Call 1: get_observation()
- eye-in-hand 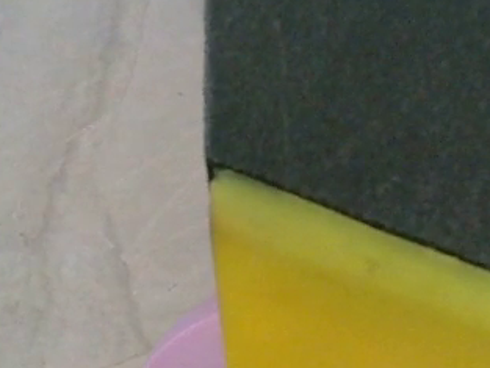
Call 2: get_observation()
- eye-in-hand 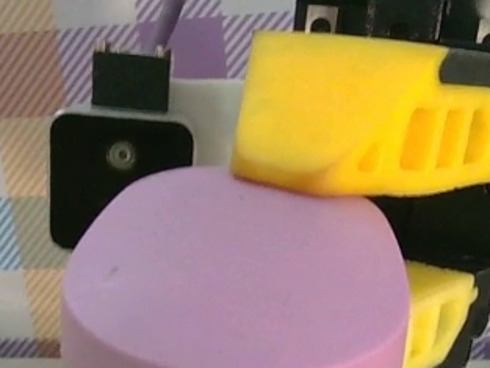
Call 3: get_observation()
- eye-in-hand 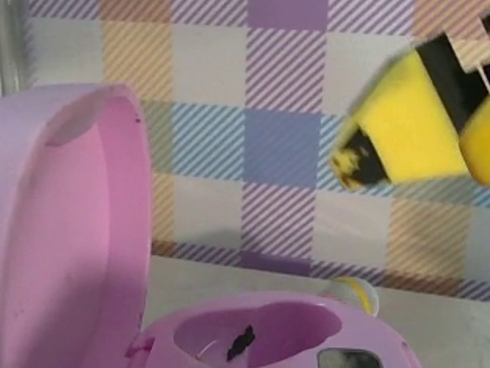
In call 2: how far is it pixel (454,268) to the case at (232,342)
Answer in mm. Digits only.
103
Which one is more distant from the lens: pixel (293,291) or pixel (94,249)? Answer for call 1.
pixel (94,249)
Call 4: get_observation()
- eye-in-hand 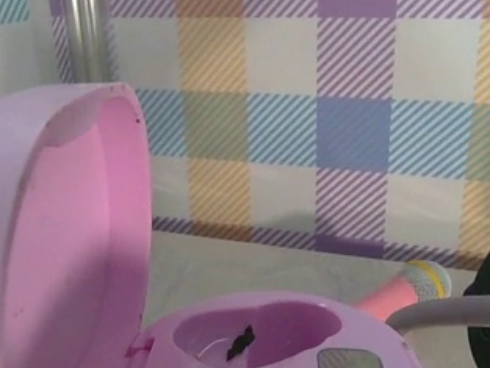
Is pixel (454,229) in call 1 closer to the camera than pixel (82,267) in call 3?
Yes.
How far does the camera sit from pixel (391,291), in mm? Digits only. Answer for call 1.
46
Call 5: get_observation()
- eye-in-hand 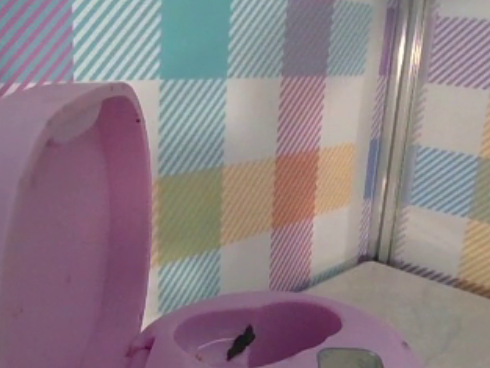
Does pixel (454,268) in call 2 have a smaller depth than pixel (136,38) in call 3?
Yes.
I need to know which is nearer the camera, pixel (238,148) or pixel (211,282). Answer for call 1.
pixel (238,148)
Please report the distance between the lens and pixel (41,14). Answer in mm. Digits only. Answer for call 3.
748
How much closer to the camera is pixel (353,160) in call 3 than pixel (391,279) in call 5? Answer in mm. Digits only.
562
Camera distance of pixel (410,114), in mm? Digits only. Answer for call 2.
98
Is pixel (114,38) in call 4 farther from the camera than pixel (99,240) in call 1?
Yes.
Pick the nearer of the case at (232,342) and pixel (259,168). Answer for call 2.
case at (232,342)
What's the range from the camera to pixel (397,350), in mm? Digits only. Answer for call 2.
65
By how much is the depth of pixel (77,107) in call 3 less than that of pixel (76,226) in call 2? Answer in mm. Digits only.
111
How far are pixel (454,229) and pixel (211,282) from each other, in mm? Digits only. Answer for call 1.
204
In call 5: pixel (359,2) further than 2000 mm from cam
No.
